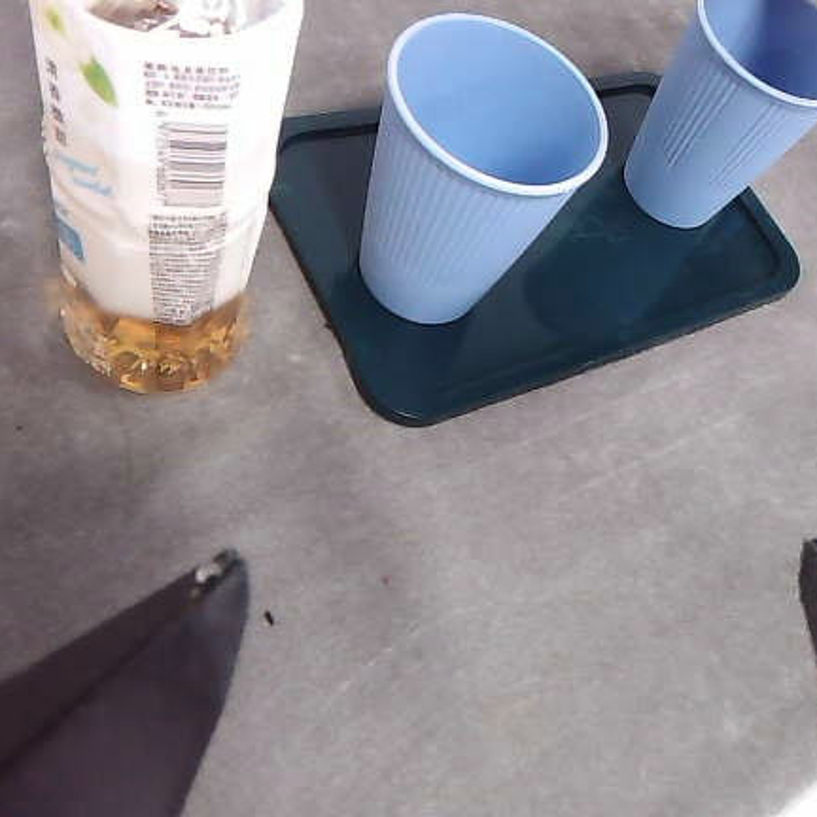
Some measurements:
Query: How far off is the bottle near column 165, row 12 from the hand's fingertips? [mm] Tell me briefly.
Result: Close to 150 millimeters.
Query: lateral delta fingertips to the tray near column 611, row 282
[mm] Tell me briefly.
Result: From here, 42 millimeters right.
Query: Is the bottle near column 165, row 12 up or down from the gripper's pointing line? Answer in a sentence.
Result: Move up.
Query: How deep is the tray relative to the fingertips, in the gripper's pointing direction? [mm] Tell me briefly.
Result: About 311 millimeters, forward only.
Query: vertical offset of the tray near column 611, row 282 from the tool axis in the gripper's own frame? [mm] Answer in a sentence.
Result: Move 41 millimeters down.
